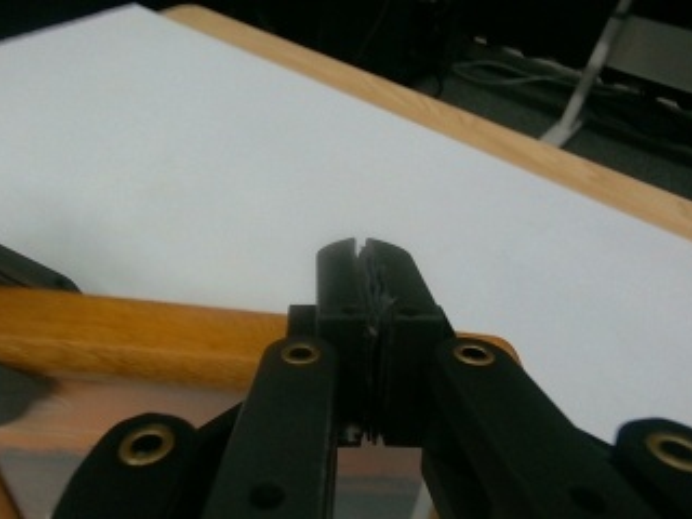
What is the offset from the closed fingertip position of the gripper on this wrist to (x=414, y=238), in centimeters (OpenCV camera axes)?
(4.5, -2.1, 21.5)

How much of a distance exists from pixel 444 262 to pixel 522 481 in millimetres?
272

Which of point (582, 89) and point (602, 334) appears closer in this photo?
point (602, 334)

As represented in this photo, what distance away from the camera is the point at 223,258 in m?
0.30

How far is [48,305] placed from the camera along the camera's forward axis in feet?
0.36

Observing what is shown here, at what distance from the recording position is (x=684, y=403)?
0.26 meters

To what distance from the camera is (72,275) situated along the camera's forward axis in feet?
0.90

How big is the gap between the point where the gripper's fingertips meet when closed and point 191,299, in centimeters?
18.6

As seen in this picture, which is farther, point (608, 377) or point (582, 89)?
point (582, 89)

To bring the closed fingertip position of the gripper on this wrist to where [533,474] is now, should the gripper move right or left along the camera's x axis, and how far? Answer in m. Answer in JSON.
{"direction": "right", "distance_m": 0.018}

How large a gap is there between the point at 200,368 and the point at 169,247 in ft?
0.72

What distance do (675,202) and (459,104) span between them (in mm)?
1455

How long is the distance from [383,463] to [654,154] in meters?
1.97

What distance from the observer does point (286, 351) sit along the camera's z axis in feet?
0.23

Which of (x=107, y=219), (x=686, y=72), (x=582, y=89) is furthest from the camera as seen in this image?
(x=582, y=89)

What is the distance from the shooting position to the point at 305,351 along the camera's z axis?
0.239 ft

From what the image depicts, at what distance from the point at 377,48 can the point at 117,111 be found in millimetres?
1380

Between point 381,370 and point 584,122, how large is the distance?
79.85 inches

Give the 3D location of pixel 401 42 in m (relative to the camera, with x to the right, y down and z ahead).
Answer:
(0.181, -0.724, 1.577)

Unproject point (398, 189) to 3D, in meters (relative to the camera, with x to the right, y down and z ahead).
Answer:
(0.040, -0.054, 0.365)

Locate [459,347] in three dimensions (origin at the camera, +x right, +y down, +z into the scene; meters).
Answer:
(0.017, 0.013, 0.074)

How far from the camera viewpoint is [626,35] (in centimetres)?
153.8

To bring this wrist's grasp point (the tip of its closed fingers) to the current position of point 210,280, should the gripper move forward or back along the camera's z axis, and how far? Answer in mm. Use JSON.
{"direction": "forward", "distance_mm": 172}

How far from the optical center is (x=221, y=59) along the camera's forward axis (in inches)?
19.48

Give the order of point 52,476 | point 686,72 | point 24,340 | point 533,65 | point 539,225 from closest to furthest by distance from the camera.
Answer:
point 24,340 → point 52,476 → point 539,225 → point 686,72 → point 533,65

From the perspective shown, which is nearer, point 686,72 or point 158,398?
point 158,398

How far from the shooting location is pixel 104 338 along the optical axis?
99mm
